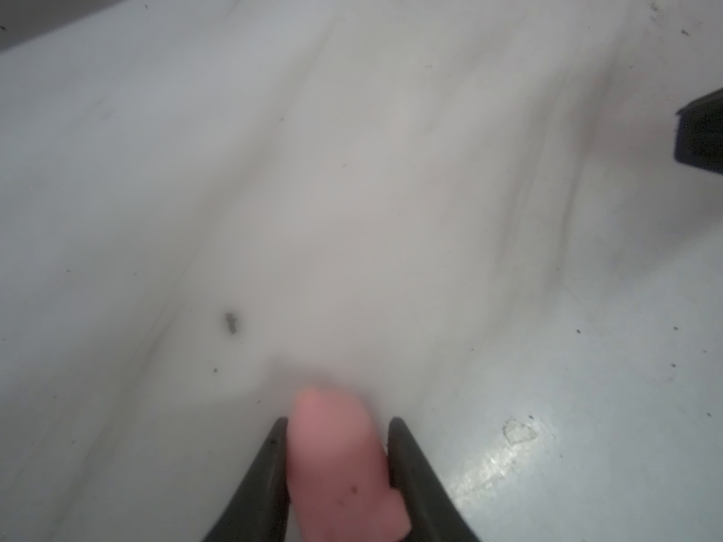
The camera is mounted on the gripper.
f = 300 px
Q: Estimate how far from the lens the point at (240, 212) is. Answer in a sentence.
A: The point at (240, 212) lies at roughly 11.9 centimetres from the camera.
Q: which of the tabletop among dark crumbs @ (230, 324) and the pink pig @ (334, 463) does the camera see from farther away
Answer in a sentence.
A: Between the tabletop among dark crumbs @ (230, 324) and the pink pig @ (334, 463), the one lying at greater depth is the tabletop among dark crumbs.
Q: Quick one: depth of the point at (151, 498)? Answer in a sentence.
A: The camera is separated from the point at (151, 498) by 9.6 centimetres.
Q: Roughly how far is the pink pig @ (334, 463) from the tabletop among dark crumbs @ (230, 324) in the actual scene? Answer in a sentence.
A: The direct distance between the pink pig @ (334, 463) and the tabletop among dark crumbs @ (230, 324) works out to 5.6 centimetres.
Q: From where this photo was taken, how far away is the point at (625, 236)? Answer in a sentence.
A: The estimated depth of the point at (625, 236) from the camera is 13.0 centimetres.
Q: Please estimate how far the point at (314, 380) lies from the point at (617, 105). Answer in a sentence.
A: Between the point at (314, 380) and the point at (617, 105), the distance is 17.5 centimetres.
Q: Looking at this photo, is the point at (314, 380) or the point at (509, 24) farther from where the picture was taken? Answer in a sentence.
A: In this photo, of the point at (314, 380) and the point at (509, 24), the more distant one is the point at (509, 24).
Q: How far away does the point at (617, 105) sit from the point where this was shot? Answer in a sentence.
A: The point at (617, 105) sits 14.5 centimetres from the camera.
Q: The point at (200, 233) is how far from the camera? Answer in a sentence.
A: The distance between the camera and the point at (200, 233) comes out to 11.5 centimetres.
